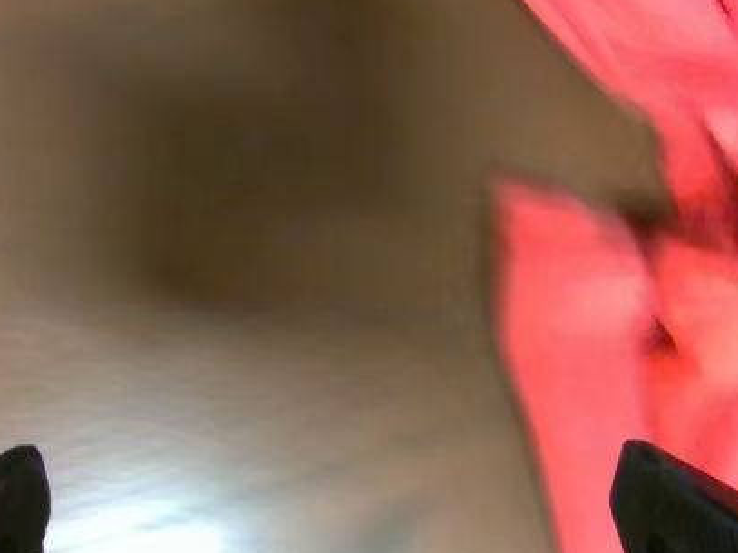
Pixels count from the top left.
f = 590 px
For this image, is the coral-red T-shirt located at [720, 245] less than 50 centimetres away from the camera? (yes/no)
Yes.
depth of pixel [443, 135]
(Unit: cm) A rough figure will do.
20 centimetres.
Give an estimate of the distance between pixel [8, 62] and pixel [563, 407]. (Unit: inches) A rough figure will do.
8 inches.
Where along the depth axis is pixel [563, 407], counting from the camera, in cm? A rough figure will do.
21 centimetres.
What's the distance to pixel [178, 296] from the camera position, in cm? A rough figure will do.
18 centimetres.
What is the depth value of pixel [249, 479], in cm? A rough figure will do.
18 centimetres.
